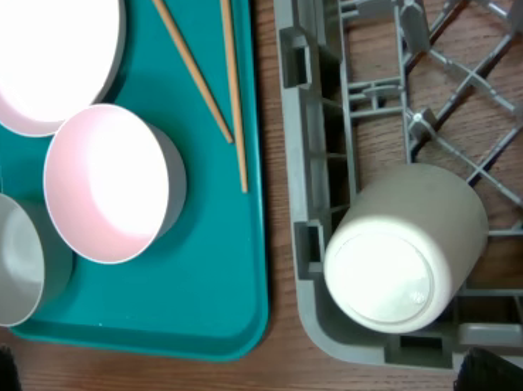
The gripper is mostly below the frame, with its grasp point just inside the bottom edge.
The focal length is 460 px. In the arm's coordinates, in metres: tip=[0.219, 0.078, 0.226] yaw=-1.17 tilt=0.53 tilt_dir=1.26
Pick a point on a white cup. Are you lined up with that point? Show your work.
White cup: pixel (407, 240)
Spot straight below the gripper: (348, 259)
Error right in the picture ≈ 0.025 m
Error up in the picture ≈ 0.010 m
Picture right, in the arm's axes = (cos(yaw), sin(yaw)) = (cos(-1.17), sin(-1.17)) = (0.390, -0.921)
Picture up, in the arm's axes = (-sin(yaw), cos(yaw)) = (0.921, 0.390)
Move = error right · picture right + error up · picture up = 0.025 · (0.390, -0.921) + 0.010 · (0.921, 0.390) = (0.019, -0.019) m
Target = tip + move = (0.219, 0.078) + (0.019, -0.019) = (0.238, 0.059) m
Length of the move = √(0.019² + (-0.019)²) = 0.027 m
Lined up (within 0.02 m)? 0.027 ≥ 0.02, so no
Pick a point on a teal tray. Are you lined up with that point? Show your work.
Teal tray: pixel (175, 303)
Spot straight below the gripper: (348, 259)
Error right in the picture ≈ -0.162 m
Error up in the picture ≈ -0.074 m
Picture right, in the arm's axes = (cos(yaw), sin(yaw)) = (cos(-1.17), sin(-1.17)) = (0.390, -0.921)
Picture up, in the arm's axes = (-sin(yaw), cos(yaw)) = (0.921, 0.390)
Move = error right · picture right + error up · picture up = -0.162 · (0.390, -0.921) + (-0.074) · (0.921, 0.390) = (-0.131, 0.120) m
Target = tip + move = (0.219, 0.078) + (-0.131, 0.120) = (0.088, 0.198) m
Length of the move = √((-0.131)² + 0.120²) = 0.178 m
Lined up (within 0.02 m)? 0.178 ≥ 0.02, so no
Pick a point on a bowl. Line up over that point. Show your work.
Bowl: pixel (115, 172)
Spot straight below the gripper: (348, 259)
Error right in the picture ≈ -0.213 m
Error up in the picture ≈ 0.035 m
Picture right, in the arm's axes = (cos(yaw), sin(yaw)) = (cos(-1.17), sin(-1.17)) = (0.390, -0.921)
Picture up, in the arm's axes = (-sin(yaw), cos(yaw)) = (0.921, 0.390)
Move = error right · picture right + error up · picture up = -0.213 · (0.390, -0.921) + 0.035 · (0.921, 0.390) = (-0.051, 0.210) m
Target = tip + move = (0.219, 0.078) + (-0.051, 0.210) = (0.168, 0.288) m
Length of the move = √((-0.051)² + 0.210²) = 0.216 m
Lined up already (within 0.02 m)? 0.216 ≥ 0.02, so no
